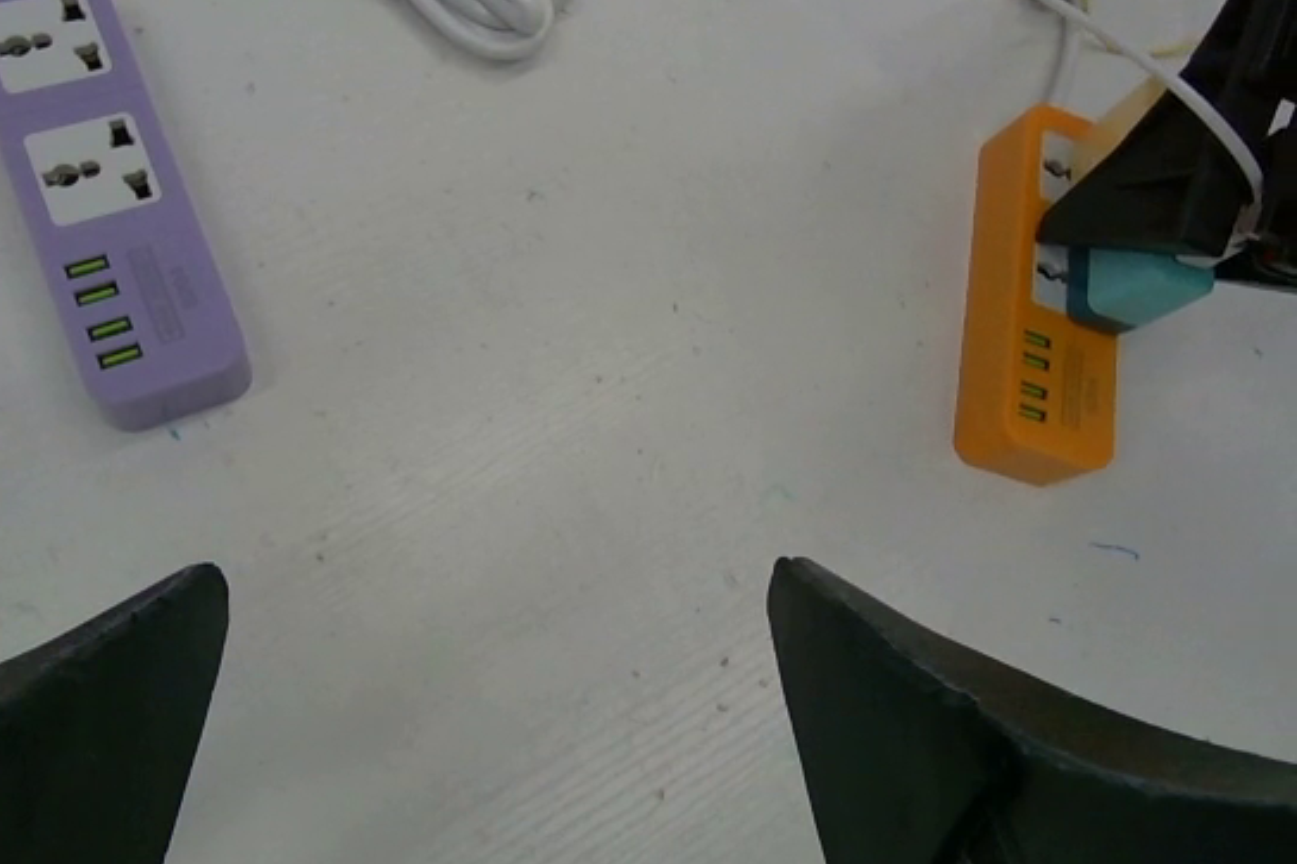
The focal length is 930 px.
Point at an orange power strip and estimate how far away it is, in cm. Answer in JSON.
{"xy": [1036, 424], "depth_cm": 34.6}
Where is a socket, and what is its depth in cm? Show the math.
Location: (132, 274)
Edge pixels: (24, 214), (175, 158)
Span in the image = √((175 - 24)² + (214 - 158)²) = 161 px
True span ≈ 4.9 cm
Distance from the camera = focal length × true span / span in the image = 930 × 4.9 / 161 = 28.3 cm
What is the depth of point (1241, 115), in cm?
29.1
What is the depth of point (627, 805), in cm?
30.6
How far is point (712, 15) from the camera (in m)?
0.404
